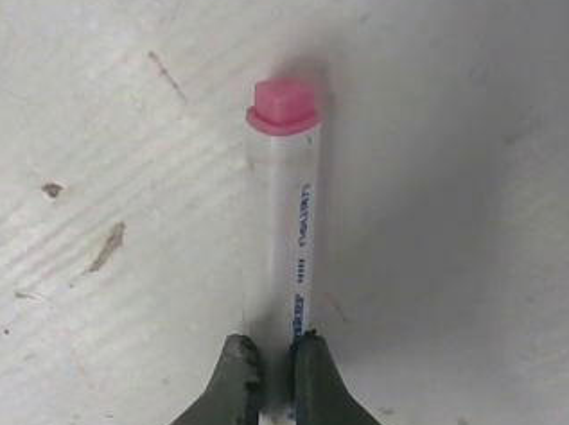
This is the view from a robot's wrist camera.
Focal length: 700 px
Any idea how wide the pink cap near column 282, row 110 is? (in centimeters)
1.1 centimeters.
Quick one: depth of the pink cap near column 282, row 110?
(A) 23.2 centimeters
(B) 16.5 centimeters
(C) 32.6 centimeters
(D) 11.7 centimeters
(D) 11.7 centimeters
